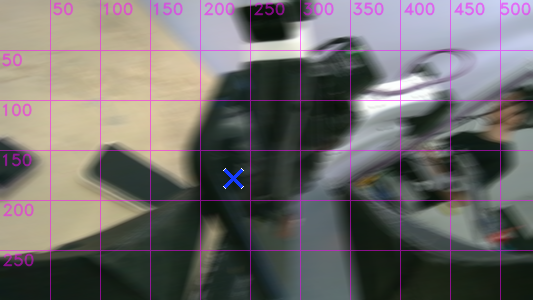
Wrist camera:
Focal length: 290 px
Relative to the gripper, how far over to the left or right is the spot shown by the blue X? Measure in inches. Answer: Left: 0.7 inches
